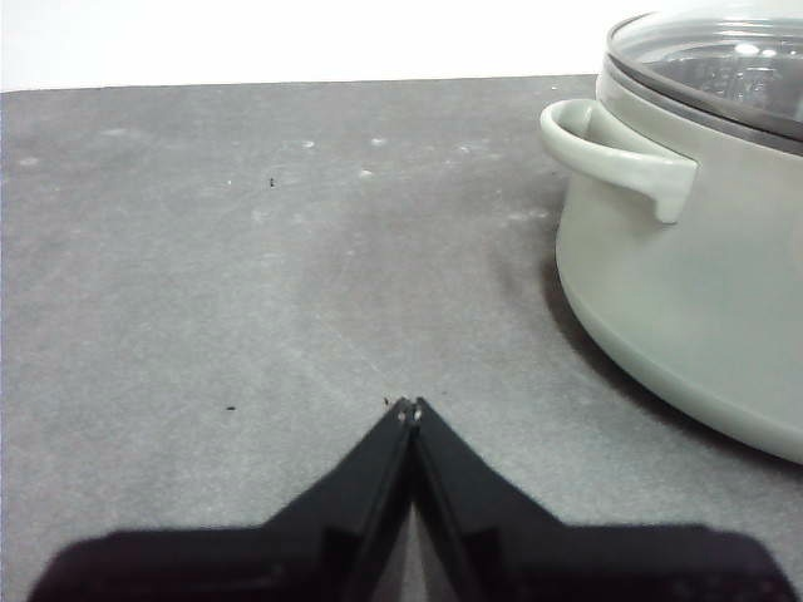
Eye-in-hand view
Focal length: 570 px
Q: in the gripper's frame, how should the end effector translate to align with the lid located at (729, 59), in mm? right by 180, up by 87
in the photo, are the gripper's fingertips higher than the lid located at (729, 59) no
